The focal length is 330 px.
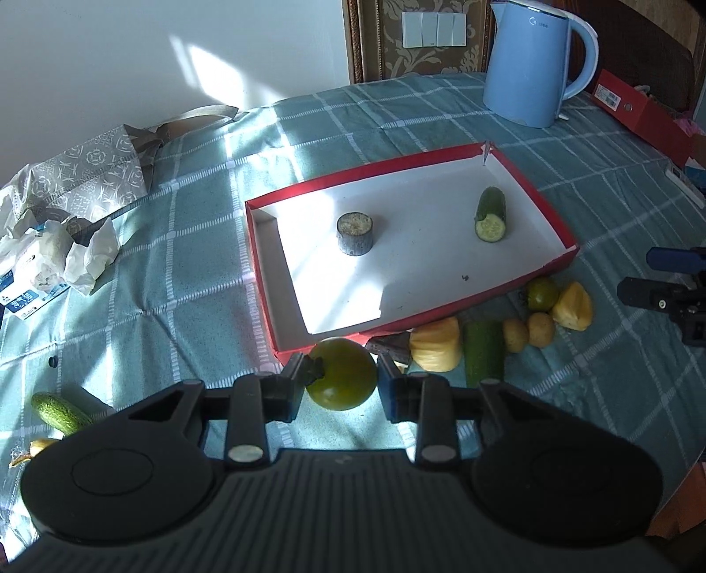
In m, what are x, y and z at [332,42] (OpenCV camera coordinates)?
(-0.023, -0.524, 0.589)

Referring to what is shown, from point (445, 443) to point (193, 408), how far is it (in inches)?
2.55

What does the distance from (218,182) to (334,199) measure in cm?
17.6

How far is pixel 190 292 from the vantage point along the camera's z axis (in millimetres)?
321

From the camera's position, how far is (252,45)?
1.822ft

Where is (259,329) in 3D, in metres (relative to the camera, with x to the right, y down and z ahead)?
(-0.075, 0.045, 0.290)

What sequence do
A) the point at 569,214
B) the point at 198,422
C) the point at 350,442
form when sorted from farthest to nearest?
the point at 569,214 → the point at 350,442 → the point at 198,422

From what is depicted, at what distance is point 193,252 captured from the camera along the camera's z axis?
0.353m

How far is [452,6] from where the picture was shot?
0.524 metres

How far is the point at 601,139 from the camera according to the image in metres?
0.458

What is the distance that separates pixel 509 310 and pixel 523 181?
163 mm

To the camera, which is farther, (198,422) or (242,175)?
(242,175)

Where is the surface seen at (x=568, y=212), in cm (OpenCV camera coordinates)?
(29.3, -8.7, 34.7)

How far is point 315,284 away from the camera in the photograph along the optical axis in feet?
1.022

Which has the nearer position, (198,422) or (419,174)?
(198,422)

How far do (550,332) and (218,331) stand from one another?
29.9 cm

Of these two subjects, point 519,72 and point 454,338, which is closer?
point 454,338

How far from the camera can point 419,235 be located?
335 mm

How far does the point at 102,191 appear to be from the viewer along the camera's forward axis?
0.382m

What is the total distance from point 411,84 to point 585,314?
1.774 ft

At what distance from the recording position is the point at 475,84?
570mm

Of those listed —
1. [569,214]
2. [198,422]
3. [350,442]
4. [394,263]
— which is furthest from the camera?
[569,214]

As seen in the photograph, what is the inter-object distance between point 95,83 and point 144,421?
77.5cm
